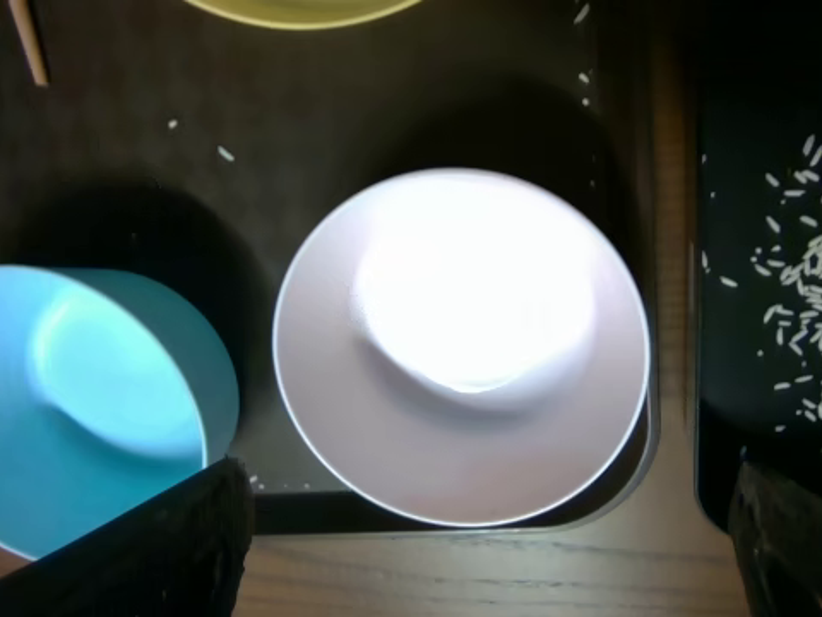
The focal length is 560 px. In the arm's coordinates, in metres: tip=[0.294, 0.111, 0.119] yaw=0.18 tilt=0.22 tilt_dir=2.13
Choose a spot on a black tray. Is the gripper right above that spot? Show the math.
Black tray: at (442, 86)
Where the gripper would land: (512, 323)
Error right in the picture ~ -0.026 m
Error up in the picture ~ 0.087 m
Picture right, in the arm's axes = (cos(yaw), sin(yaw)) = (cos(0.18), sin(0.18)) = (0.984, 0.179)
Picture up, in the arm's axes = (-sin(yaw), cos(yaw)) = (-0.179, 0.984)
Move = error right * picture right + error up * picture up = -0.026 * (0.984, 0.179) + 0.087 * (-0.179, 0.984) = (-0.041, 0.081) m
New position = tip + move = (0.294, 0.111) + (-0.041, 0.081) = (0.253, 0.192) m
Length of the move = sqrt((-0.041)**2 + 0.081**2) = 0.091 m
Lined up (within 0.02 m)? 0.091 >= 0.02, so no
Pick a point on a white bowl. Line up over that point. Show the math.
White bowl: at (461, 335)
Where the gripper would land: (512, 323)
Error right in the picture ~ -0.019 m
Error up in the picture ~ -0.006 m
Picture right, in the arm's axes = (cos(yaw), sin(yaw)) = (cos(0.18), sin(0.18)) = (0.984, 0.179)
Picture up, in the arm's axes = (-sin(yaw), cos(yaw)) = (-0.179, 0.984)
Move = error right * picture right + error up * picture up = -0.019 * (0.984, 0.179) + (-0.006) * (-0.179, 0.984) = (-0.018, -0.009) m
New position = tip + move = (0.294, 0.111) + (-0.018, -0.009) = (0.276, 0.102) m
Length of the move = sqrt((-0.018)**2 + (-0.009)**2) = 0.02012 m
Lined up already (within 0.02 m)? 0.02012 >= 0.02, so no
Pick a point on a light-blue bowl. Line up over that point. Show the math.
Light-blue bowl: at (91, 388)
Where the gripper would land: (512, 323)
Error right in the picture ~ -0.184 m
Error up in the picture ~ -0.036 m
Picture right, in the arm's axes = (cos(yaw), sin(yaw)) = (cos(0.18), sin(0.18)) = (0.984, 0.179)
Picture up, in the arm's axes = (-sin(yaw), cos(yaw)) = (-0.179, 0.984)
Move = error right * picture right + error up * picture up = -0.184 * (0.984, 0.179) + (-0.036) * (-0.179, 0.984) = (-0.175, -0.068) m
New position = tip + move = (0.294, 0.111) + (-0.175, -0.068) = (0.119, 0.043) m
Length of the move = sqrt((-0.175)**2 + (-0.068)**2) = 0.188 m
Lined up already (within 0.02 m)? 0.188 >= 0.02, so no
